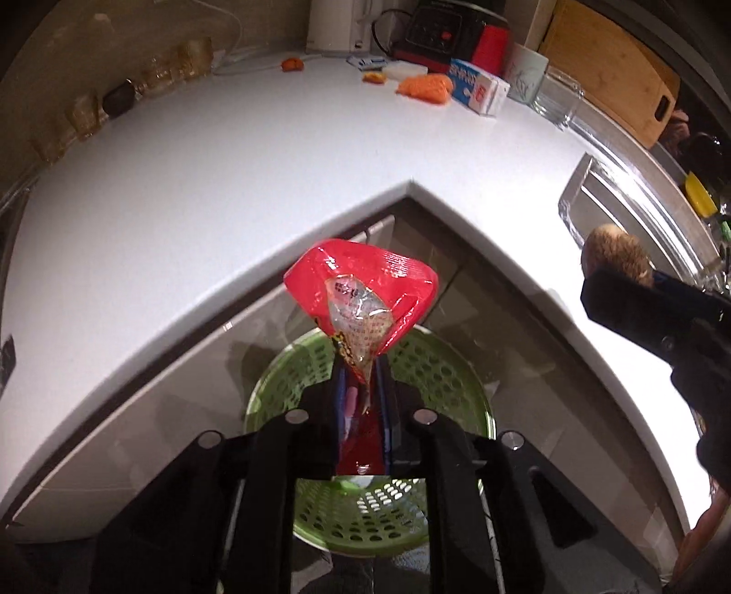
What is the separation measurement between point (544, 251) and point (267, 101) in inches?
13.81

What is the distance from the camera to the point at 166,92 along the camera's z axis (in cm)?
33.2

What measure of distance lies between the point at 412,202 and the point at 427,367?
0.213 metres

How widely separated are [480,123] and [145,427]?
519 mm

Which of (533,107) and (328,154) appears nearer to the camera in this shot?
(328,154)

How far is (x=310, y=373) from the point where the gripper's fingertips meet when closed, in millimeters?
250

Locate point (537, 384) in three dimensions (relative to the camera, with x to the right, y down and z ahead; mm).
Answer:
(179, 88, 233)

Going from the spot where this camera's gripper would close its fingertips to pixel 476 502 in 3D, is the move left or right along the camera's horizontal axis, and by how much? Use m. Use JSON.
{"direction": "right", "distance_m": 0.026}

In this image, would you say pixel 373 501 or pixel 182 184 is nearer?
pixel 182 184

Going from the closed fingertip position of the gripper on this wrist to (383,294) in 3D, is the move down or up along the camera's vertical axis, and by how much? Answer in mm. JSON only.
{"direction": "up", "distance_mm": 36}

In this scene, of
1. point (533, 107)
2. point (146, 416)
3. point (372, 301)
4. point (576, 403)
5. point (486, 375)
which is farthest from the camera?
point (533, 107)

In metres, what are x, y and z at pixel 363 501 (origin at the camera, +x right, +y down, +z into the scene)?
(0.005, 0.326, 0.365)

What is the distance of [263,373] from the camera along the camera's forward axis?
0.907ft

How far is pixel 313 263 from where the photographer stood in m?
0.122

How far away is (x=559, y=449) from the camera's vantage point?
238 millimetres

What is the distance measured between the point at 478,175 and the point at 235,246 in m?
0.218

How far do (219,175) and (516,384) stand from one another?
0.351m

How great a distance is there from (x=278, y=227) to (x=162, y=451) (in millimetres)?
273

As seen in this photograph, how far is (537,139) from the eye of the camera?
0.325 m

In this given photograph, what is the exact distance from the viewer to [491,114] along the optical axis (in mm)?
326

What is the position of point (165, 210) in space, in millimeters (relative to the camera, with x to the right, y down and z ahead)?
(-151, -67, 172)

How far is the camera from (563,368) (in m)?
0.195

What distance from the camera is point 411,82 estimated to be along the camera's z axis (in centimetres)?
30.8

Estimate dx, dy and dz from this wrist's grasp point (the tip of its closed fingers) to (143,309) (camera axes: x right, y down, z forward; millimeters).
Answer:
(-130, -27, 2)

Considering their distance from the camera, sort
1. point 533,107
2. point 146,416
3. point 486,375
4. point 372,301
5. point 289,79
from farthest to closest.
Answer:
1. point 533,107
2. point 289,79
3. point 486,375
4. point 146,416
5. point 372,301

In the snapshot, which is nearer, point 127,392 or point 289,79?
point 127,392

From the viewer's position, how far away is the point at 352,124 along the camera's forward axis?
0.253 metres
